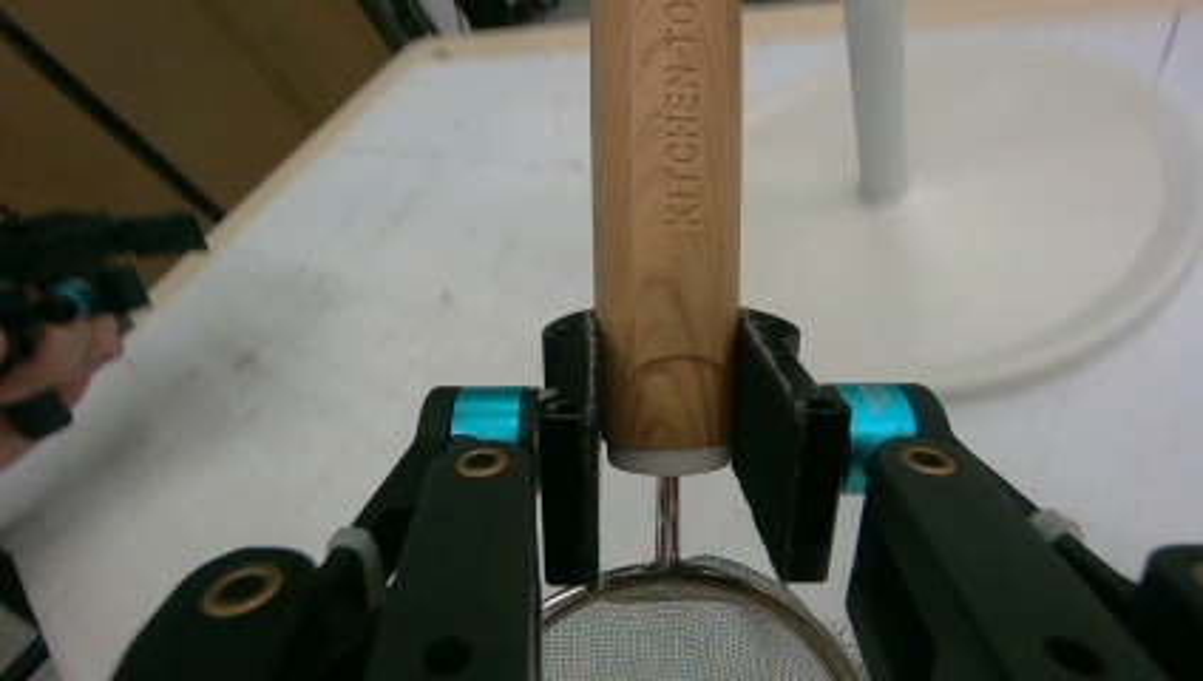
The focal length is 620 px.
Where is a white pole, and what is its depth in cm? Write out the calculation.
Pixel: (869, 86)
Edge pixels: (855, 101), (903, 99)
Size in pixels = √((903 - 855)² + (101 - 99)²) = 48 px
Physical size ≈ 1.7 cm
Distance = focal length · physical size / size in pixels = 620 · 1.7 / 48 = 22.0 cm
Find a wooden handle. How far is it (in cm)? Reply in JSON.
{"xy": [665, 41], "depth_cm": 7.8}
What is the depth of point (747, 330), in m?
0.083
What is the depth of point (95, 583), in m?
0.334
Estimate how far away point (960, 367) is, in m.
0.205
